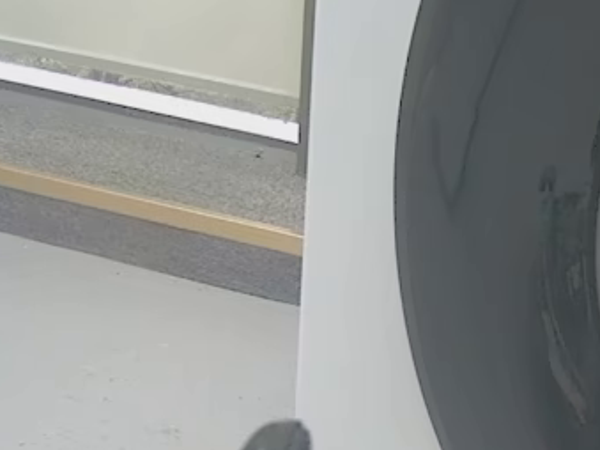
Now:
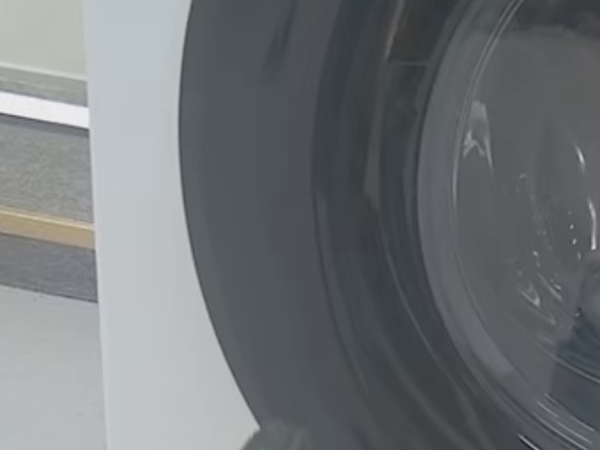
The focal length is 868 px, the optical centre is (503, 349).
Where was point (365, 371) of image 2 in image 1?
[541, 360]
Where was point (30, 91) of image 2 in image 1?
[201, 97]
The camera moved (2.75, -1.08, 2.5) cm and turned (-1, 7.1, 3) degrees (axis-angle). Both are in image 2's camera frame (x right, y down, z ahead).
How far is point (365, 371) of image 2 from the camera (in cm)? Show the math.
Same point in image 1: (541, 360)
Lens distortion: small
With the camera's turn undone = (541, 360) rotated by (1, -7.1, -3) degrees = (433, 346)
Parallax in x = 433 - 365 = 68 px
Pixels from centre = 433 - 503 = -70 px
Depth = (focal length · move right - pixels from centre · move ahead) / parallax = (868 · 2.75 - (-70) · 2.5) / 68 = (2387 - (-175)) / 68 = 2562 / 68 = 37.7 cm
